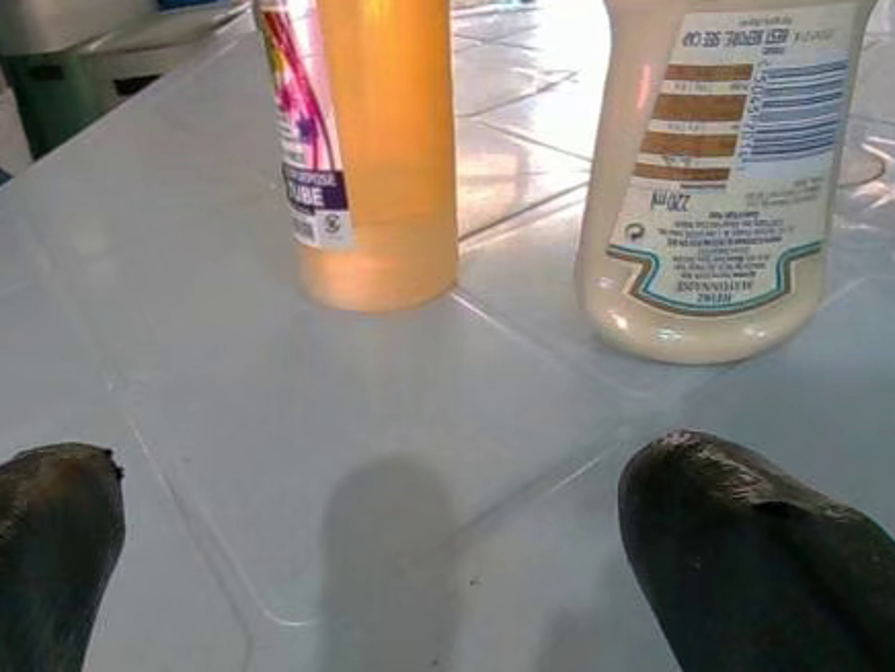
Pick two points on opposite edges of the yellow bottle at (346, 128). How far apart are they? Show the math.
Actual size ≈ 5.0 cm
Opposite edges: (279, 131), (451, 125)
Apparent size = √((451 − 279)² + (131 − 125)²) = 172 px
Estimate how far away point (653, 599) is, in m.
0.097
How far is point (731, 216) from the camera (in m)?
0.190
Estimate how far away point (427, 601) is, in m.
0.166
